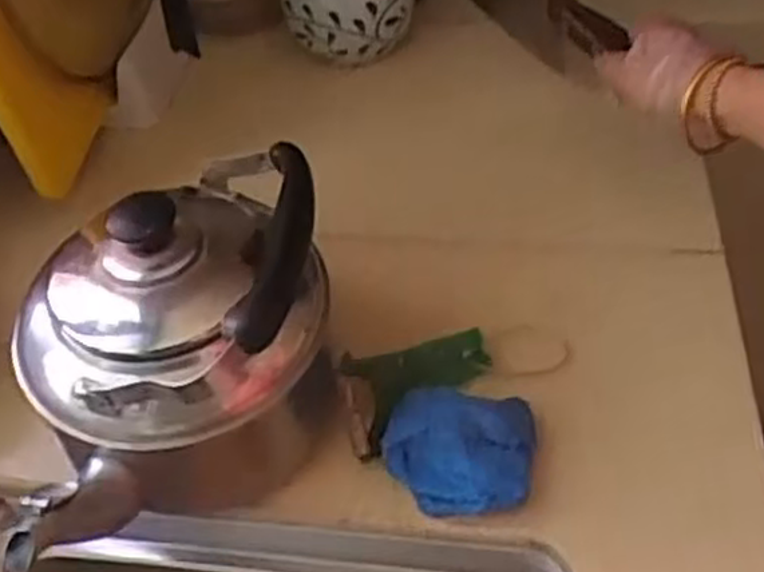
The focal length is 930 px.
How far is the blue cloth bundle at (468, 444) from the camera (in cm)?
54.2
